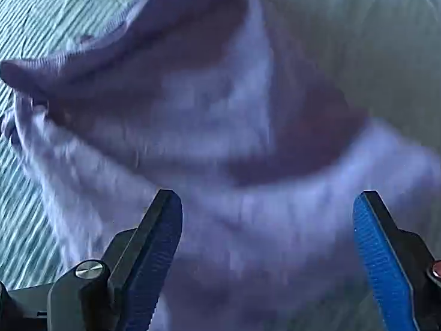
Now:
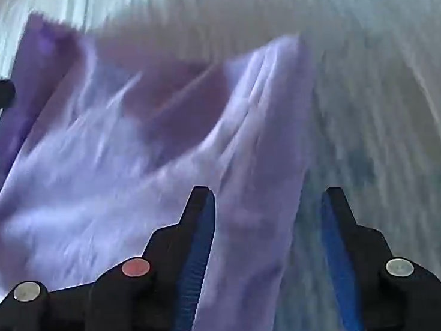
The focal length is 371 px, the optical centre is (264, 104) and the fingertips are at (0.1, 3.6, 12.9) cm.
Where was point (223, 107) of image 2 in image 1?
[334, 160]
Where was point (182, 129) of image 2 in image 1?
[287, 156]
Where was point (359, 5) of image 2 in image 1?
out of view
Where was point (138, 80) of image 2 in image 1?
[272, 63]
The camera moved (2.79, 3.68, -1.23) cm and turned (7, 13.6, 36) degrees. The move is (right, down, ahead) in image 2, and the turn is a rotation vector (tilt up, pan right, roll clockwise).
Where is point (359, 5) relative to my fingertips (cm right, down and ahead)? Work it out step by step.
Match in image 1: out of view, so can't triangulate
Estimated depth ~ 24.5 cm
Right of the camera ~ 6.6 cm
Down from the camera ~ -6.8 cm
From the fingertips = (right, down, depth) - fingertips = (6.6, -6.8, 24.5) - (0.1, 3.6, 12.9) = (6.5, -10.4, 11.6) cm
If I closed now, would that point be between the fingertips? no
